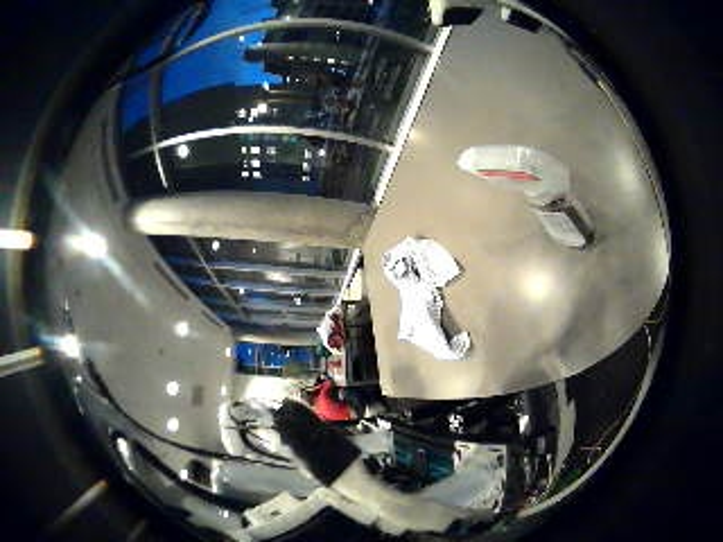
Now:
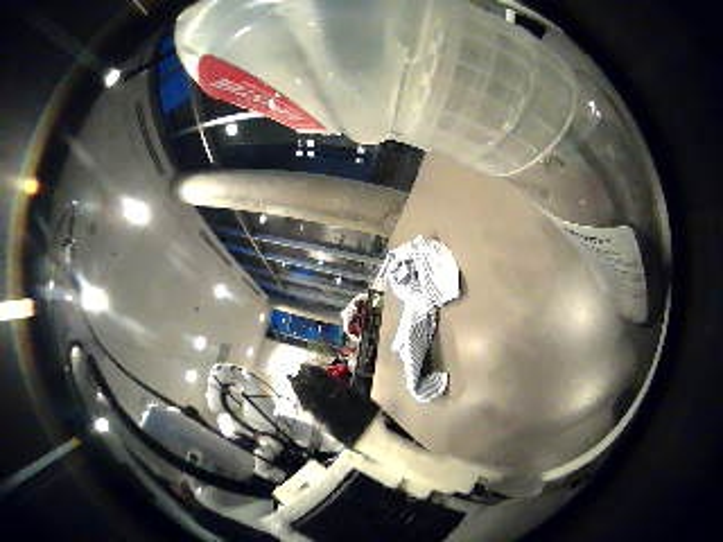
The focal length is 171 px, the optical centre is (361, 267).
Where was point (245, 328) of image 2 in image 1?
[213, 365]
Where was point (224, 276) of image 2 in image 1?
[184, 312]
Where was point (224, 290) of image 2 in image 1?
[186, 326]
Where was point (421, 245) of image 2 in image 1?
[413, 243]
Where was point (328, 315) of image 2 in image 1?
[297, 337]
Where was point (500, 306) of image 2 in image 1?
[492, 270]
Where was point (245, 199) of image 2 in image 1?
[203, 224]
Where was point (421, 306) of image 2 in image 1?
[425, 290]
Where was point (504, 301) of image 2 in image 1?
[495, 266]
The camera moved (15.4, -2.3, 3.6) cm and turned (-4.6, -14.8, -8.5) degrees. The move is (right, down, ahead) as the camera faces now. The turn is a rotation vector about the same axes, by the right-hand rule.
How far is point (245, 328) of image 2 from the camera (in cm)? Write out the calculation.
Match in image 1: (213, 365)
Lens distortion: too large to triangulate
Depth by eye ≈ 468.2 cm
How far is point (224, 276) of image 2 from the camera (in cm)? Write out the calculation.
Match in image 1: (184, 312)
Lens distortion: too large to triangulate
Depth by eye ≈ 381.4 cm
